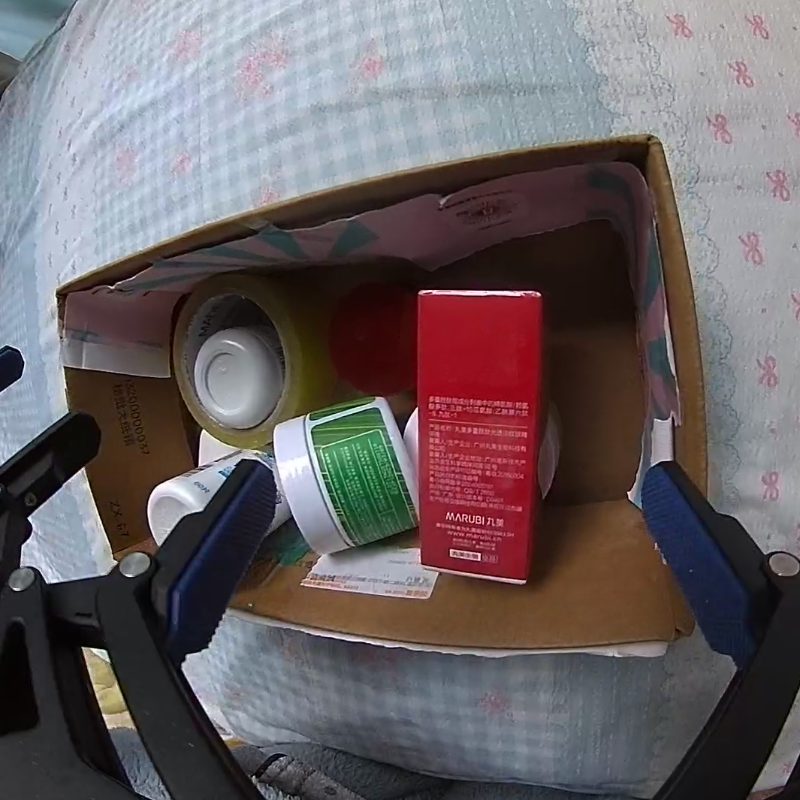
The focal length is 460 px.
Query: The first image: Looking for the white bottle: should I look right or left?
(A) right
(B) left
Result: B
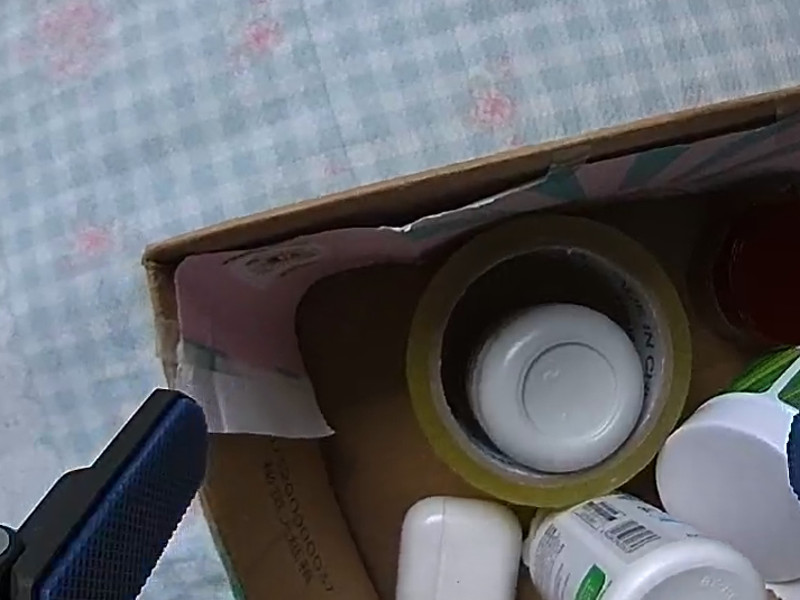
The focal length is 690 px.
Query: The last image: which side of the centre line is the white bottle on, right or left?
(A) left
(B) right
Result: B
